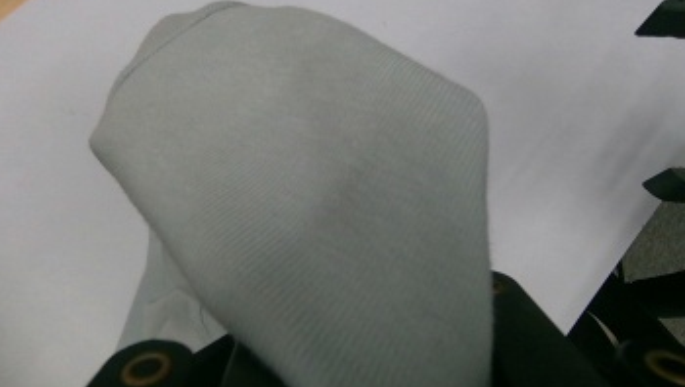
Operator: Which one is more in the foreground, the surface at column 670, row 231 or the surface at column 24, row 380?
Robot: surface at column 24, row 380
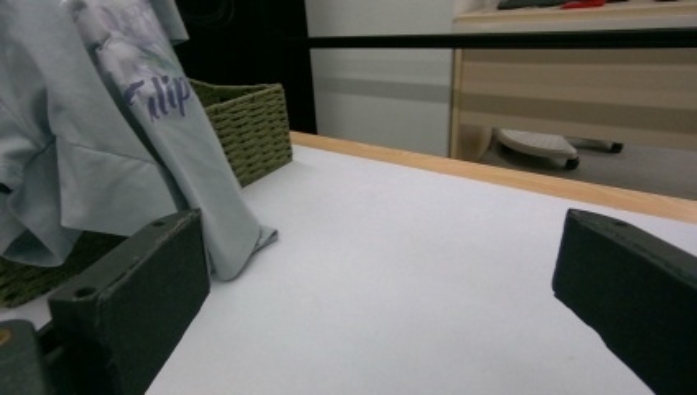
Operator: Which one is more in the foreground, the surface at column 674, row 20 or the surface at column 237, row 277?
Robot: surface at column 237, row 277
